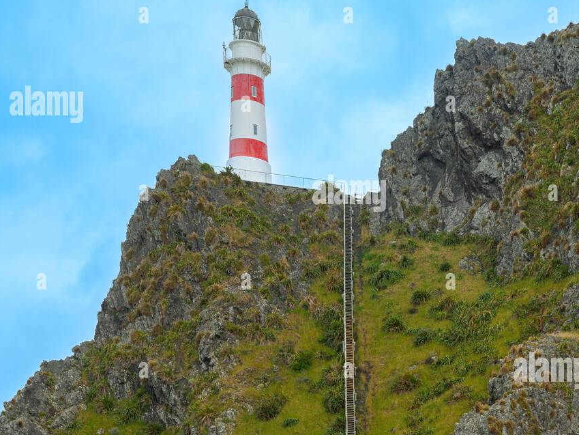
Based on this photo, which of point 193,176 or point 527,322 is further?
point 193,176

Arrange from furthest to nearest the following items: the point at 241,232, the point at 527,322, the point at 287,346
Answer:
the point at 241,232
the point at 287,346
the point at 527,322

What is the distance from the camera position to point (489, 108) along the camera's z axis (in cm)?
6673

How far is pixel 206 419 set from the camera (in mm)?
47525

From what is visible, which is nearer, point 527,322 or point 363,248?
point 527,322

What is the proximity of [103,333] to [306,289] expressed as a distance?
1779 cm

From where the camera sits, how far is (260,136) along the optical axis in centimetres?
7753

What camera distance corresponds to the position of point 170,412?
50.4 m

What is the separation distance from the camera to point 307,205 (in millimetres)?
72811

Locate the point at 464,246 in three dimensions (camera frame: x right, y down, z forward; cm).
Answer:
(1548, 254, 6141)

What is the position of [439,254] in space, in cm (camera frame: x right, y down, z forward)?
(1330, 327, 6156)

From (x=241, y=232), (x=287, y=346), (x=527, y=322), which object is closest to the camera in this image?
(x=527, y=322)

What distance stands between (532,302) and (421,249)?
58.9ft

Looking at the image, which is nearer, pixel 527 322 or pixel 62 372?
pixel 527 322

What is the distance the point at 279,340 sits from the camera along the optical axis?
54969 mm

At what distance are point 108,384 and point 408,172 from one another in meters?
36.7

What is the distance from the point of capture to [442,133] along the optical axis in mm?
71278

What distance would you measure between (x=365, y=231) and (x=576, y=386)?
119 ft

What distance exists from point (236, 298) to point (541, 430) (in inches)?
1128

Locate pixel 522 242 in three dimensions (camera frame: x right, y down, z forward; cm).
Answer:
(1783, 188, 5275)

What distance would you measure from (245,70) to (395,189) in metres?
22.0

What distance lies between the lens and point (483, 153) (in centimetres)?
6580

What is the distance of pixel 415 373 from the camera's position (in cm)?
4640
